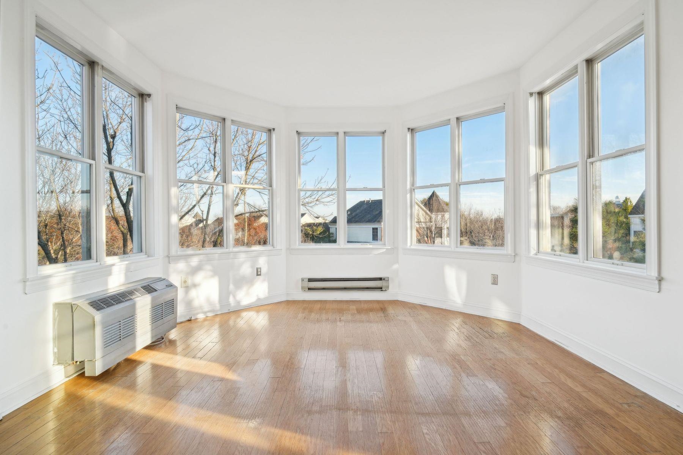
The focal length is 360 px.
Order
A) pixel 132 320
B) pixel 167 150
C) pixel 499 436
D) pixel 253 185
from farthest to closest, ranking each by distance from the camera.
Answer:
pixel 253 185, pixel 167 150, pixel 132 320, pixel 499 436

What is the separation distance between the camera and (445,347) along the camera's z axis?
331 centimetres

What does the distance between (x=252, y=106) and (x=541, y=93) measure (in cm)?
362

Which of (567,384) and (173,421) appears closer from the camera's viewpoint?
(173,421)

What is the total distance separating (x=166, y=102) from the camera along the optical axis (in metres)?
4.22

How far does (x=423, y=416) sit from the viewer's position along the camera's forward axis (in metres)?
2.10

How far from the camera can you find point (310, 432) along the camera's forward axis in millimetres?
1953

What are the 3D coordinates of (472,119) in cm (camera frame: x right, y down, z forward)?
(174, -143, 474)

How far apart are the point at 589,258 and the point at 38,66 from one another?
15.1 ft

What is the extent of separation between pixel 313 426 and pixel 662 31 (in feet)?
10.8

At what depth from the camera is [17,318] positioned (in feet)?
7.50

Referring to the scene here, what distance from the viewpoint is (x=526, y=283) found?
13.3 ft

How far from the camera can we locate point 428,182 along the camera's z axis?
5191 millimetres

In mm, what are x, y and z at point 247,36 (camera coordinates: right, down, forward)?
(-892, -1804, 3385)

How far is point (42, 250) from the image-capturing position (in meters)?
2.57

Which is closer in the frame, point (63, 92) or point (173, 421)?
point (173, 421)

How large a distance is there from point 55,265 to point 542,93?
15.8 ft

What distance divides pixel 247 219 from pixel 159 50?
2.27 metres

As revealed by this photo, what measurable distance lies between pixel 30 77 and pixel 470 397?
11.8 feet

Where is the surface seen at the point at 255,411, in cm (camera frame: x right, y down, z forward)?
(-52, 112, 217)

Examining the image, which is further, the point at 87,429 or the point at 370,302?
the point at 370,302

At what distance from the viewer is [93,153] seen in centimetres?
309

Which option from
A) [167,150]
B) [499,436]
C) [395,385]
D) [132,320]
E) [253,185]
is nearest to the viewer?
[499,436]
